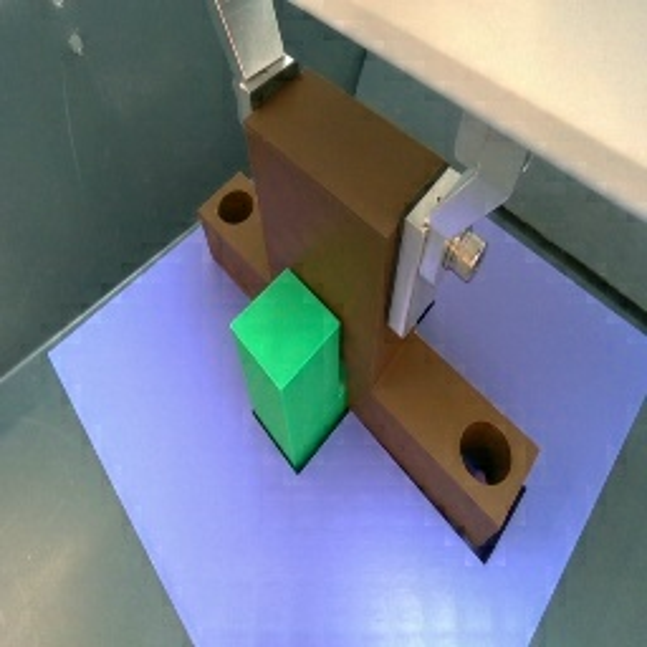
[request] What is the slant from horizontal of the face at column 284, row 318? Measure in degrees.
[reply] 4 deg
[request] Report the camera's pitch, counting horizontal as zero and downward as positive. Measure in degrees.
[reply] 55 deg
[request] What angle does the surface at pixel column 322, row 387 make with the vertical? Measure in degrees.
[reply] 3 deg
